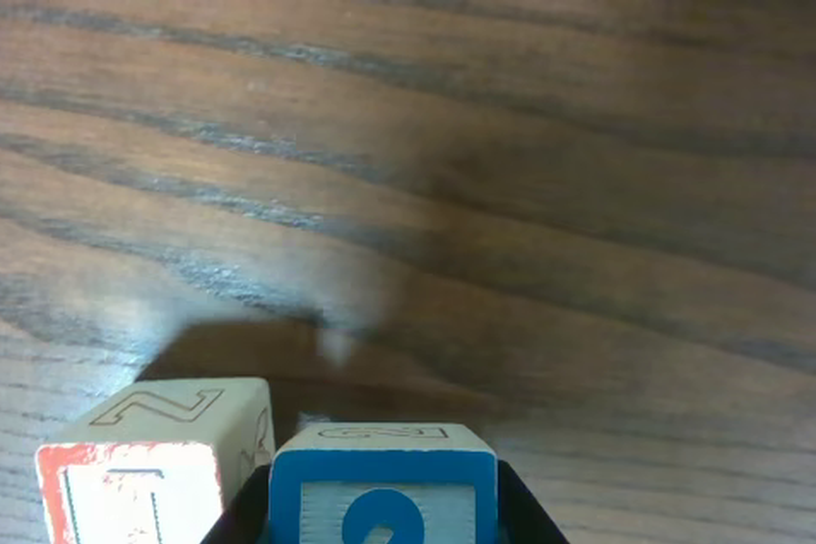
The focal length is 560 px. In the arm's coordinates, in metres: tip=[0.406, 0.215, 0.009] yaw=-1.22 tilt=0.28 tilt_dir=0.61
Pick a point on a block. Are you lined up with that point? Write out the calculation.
Block: pixel (384, 512)
Going straight down, the gripper lands at: (371, 509)
Gap right in the image ≈ 0.002 m
Gap up in the image ≈ 0.009 m
Image right, in the arm's axes = (cos(yaw), sin(yaw)) = (cos(-1.22), sin(-1.22)) = (0.344, -0.939)
Image up, in the arm's axes = (-sin(yaw), cos(yaw)) = (0.939, 0.344)
Move = gap right · image right + gap up · image up = 0.002 · (0.344, -0.939) + 0.009 · (0.939, 0.344) = (0.009, 0.001) m
Goal = tip + move = (0.406, 0.215) + (0.009, 0.001) = (0.415, 0.216) m
Length of the move = √(0.009² + 0.001²) = 0.009 m
Lined up (within 0.02 m)? 0.009 < 0.02, so yes
